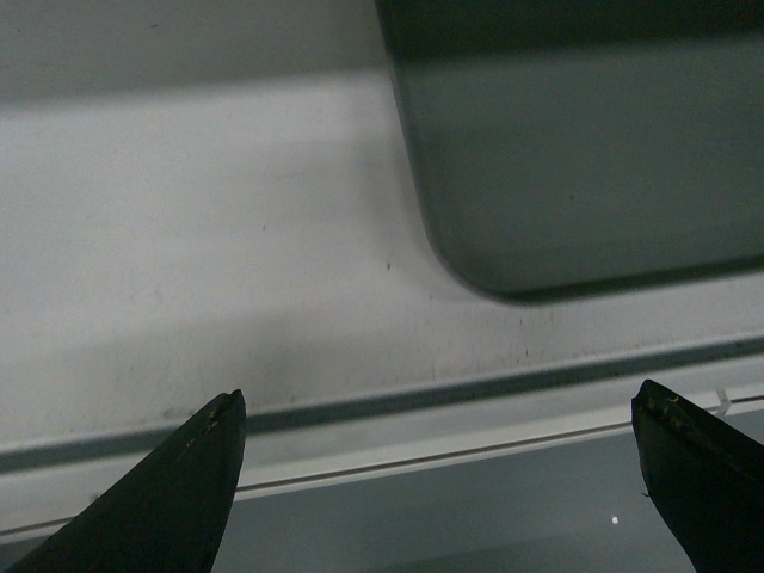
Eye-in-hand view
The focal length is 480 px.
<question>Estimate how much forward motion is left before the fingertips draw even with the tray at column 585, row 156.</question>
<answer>11.2 cm more.</answer>
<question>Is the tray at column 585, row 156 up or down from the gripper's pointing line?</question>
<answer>It's up in the gripper's frame.</answer>
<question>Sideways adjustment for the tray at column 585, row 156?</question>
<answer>From here, 6.5 cm to the right.</answer>
